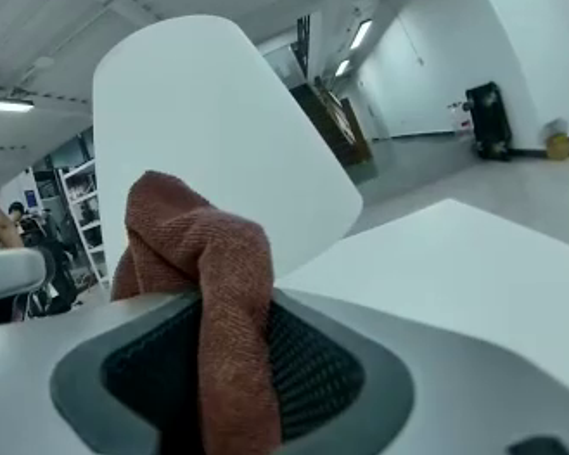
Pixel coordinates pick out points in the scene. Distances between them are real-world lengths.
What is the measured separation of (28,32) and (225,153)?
2.870m

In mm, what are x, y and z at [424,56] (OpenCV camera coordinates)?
(2136, -2290, 3110)

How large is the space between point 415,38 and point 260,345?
14.531 feet

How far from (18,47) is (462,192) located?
4.591 m

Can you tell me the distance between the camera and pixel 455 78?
2.813m

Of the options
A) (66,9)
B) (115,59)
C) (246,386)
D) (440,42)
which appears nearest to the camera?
(246,386)

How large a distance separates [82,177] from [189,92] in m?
4.294

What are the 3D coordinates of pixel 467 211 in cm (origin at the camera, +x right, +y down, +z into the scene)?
(40.6, -1.6, 54.6)

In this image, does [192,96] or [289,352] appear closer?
[289,352]

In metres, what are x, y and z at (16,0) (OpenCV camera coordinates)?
(-1.970, -1.581, 0.810)

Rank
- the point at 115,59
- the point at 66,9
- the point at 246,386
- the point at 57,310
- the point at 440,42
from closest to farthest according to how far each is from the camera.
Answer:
the point at 246,386, the point at 115,59, the point at 66,9, the point at 57,310, the point at 440,42

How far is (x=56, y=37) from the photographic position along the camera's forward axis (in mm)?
1428

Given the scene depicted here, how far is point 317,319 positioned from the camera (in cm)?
8.6

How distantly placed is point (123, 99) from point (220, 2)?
3.127 m

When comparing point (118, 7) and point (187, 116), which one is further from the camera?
point (118, 7)

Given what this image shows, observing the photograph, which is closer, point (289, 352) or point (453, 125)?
point (289, 352)

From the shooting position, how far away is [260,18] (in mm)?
2587

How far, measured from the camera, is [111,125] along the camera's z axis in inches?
5.33

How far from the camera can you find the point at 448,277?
39.6 cm

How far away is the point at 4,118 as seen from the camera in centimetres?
205.1

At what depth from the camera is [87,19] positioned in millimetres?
1440

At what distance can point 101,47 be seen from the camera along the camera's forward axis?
1.941 metres

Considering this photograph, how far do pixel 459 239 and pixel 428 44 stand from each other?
3.832m
